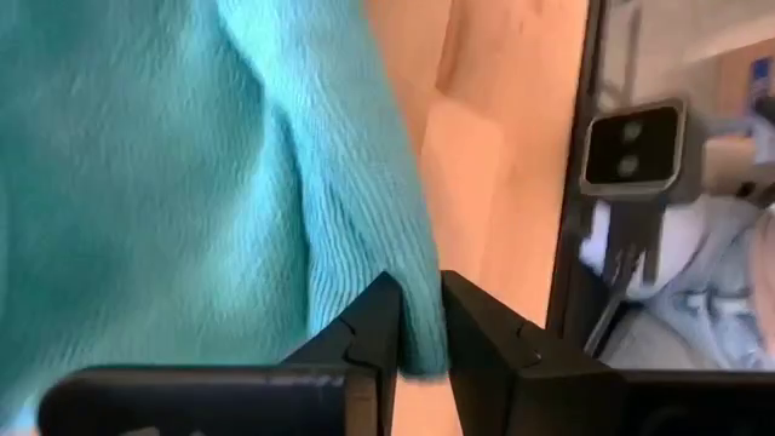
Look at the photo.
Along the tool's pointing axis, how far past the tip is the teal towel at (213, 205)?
1.6 centimeters
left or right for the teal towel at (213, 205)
left
